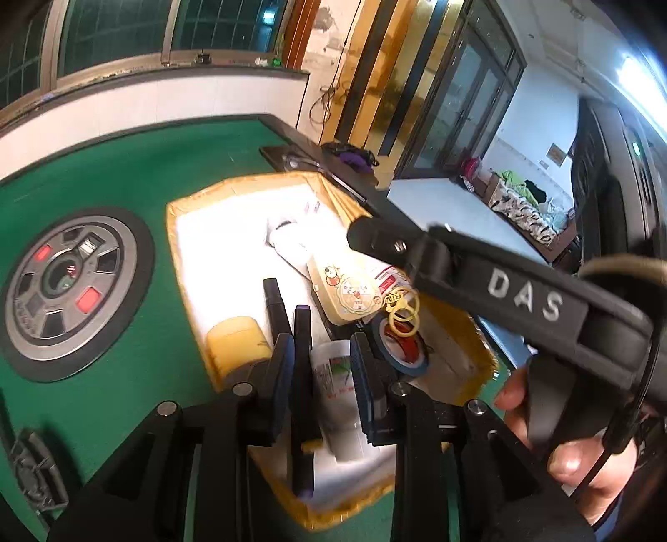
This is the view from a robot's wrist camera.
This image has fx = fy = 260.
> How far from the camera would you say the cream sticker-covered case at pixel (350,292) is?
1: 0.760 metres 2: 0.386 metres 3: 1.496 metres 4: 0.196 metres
4
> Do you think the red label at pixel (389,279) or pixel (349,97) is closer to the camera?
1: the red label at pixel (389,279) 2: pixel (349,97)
1
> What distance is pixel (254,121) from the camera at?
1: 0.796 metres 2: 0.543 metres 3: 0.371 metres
2
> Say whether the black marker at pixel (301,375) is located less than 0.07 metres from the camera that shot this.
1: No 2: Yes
1
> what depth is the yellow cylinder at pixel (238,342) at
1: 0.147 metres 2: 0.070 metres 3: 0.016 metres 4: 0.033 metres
1
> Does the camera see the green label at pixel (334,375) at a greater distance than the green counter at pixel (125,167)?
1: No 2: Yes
1
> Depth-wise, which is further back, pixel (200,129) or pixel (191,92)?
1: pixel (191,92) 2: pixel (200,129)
1
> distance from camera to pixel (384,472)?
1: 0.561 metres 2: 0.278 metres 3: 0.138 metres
3
